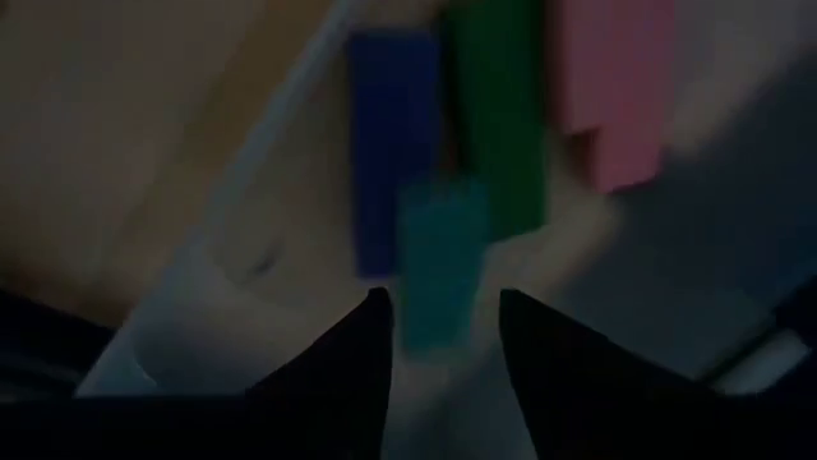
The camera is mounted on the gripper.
To line the gripper up with the long blue bar at pixel <389, 153> in its own frame, it must move 0.035 m up.
In the pointing direction, the distance still to close between the jaws and the teal block is 0.021 m.
The pink bar at pixel <613, 90> lies roughly 0.077 m from the fingertips.
To line the gripper up with the green bar at pixel <498, 115> in its own frame, it must move 0.046 m up.
For alignment with the long blue bar at pixel <389, 153>, the direction of travel is left.
To point right at the teal block, I need to shift 0.001 m to the left and 0.003 m up.
